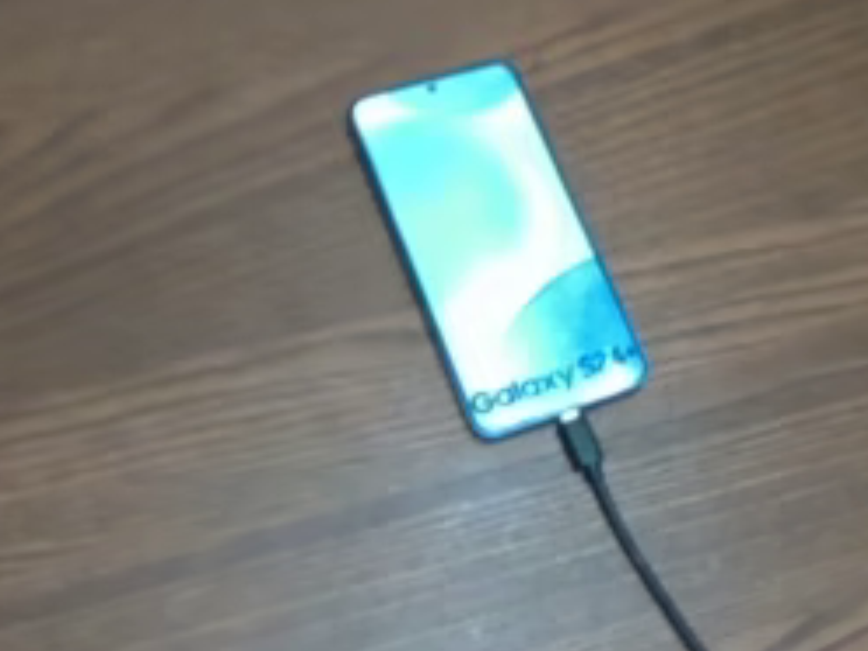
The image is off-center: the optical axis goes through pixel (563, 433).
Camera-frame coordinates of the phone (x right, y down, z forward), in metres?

[-0.006, -0.029, 0.448]

